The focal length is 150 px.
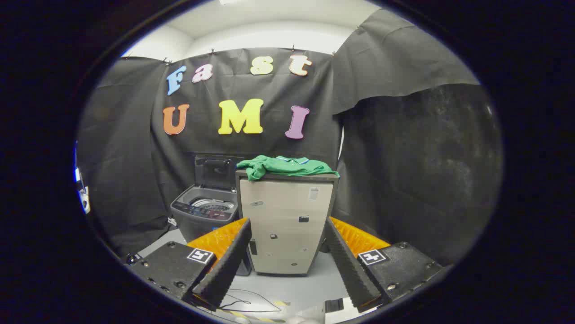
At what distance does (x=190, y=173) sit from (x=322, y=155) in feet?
3.825

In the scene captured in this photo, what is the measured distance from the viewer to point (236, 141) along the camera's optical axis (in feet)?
3.454

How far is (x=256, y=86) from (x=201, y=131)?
2.006 ft

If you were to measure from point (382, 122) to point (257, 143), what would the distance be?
865 mm

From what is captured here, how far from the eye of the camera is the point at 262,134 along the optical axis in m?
1.059

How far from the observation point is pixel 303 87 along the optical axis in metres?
0.987

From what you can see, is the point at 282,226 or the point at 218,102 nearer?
the point at 282,226

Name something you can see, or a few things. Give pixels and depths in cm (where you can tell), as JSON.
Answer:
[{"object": "thin black cable", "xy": [245, 303]}, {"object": "grey floor", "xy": [292, 288]}, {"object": "green shirt", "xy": [287, 167], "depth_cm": 54.2}, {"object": "grey top-loading washing machine", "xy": [204, 216], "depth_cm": 53.3}, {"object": "beige cabinet", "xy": [285, 225], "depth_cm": 57.7}]

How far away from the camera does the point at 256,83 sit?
3.115 ft

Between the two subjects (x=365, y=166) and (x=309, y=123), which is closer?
(x=365, y=166)

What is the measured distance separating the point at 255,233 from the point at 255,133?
0.792 m

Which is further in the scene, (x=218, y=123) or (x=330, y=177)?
(x=218, y=123)

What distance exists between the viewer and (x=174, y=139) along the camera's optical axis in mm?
973

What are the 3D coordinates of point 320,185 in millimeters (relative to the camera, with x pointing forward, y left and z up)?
(533, -110, -95)

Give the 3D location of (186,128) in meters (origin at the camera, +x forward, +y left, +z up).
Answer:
(0.969, 0.913, 0.349)

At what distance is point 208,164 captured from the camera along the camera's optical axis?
2.530 ft

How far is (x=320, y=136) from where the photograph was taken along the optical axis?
1.070m

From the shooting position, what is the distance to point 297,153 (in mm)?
1131
